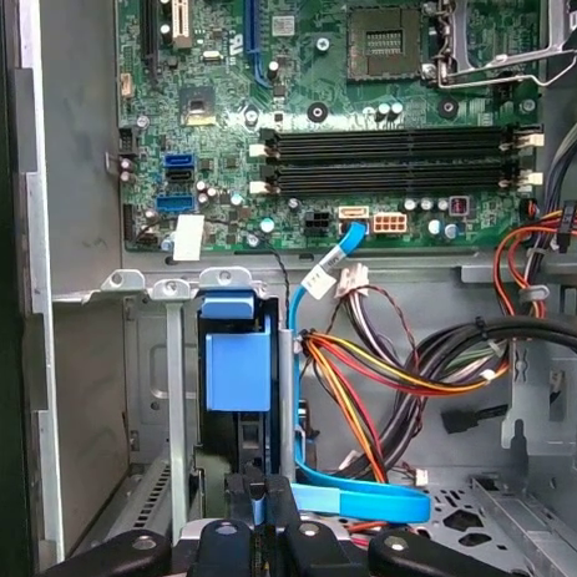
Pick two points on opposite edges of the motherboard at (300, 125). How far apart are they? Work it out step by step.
Actual size ≈ 23.8 cm
Edge pixels: (120, 125), (535, 125)
Size in the image = 535 − 120 = 415 px
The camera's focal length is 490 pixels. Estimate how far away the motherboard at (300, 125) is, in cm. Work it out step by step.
Distance = focal length × actual size / size in the image = 490 × 23.8 / 415 = 28.1 cm
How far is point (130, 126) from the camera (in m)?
0.293
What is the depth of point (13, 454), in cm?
15.6
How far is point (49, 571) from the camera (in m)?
0.096
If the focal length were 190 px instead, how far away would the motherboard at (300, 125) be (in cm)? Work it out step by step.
Distance = focal length × actual size / size in the image = 190 × 23.8 / 415 = 10.9 cm
